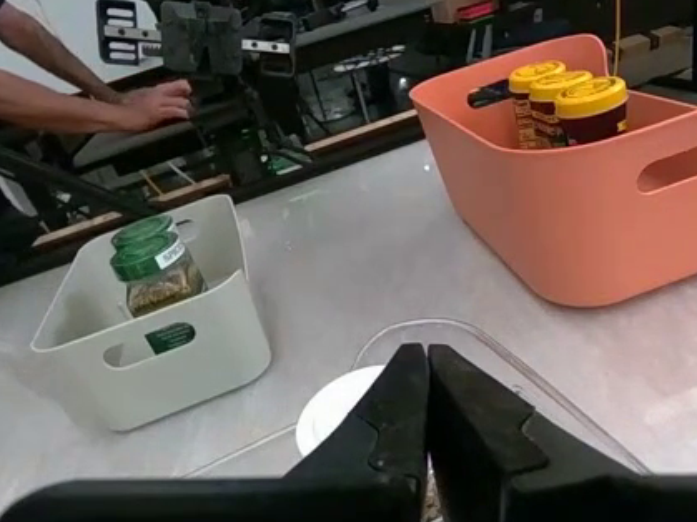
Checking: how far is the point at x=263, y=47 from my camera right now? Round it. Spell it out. twenty-two inches
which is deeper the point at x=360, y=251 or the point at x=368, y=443 the point at x=360, y=251
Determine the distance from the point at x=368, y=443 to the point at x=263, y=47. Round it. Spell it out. twenty-two inches
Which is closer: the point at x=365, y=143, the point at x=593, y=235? the point at x=593, y=235
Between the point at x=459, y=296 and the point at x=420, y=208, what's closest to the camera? the point at x=459, y=296
